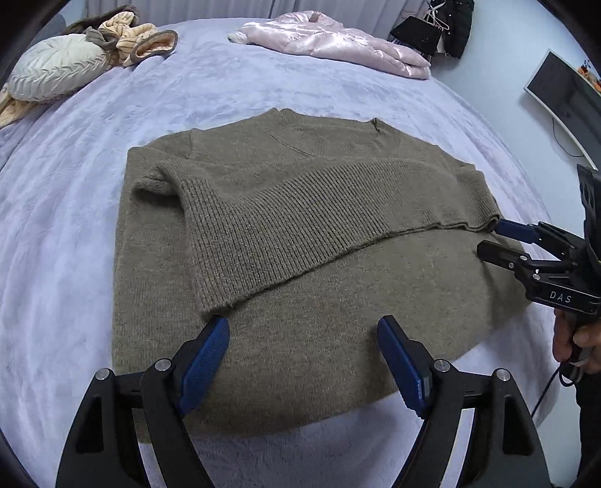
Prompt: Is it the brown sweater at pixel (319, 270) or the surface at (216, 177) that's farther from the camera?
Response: surface at (216, 177)

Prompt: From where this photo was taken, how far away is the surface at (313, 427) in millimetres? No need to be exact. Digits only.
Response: 104

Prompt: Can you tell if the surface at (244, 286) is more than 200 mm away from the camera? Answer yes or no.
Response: no

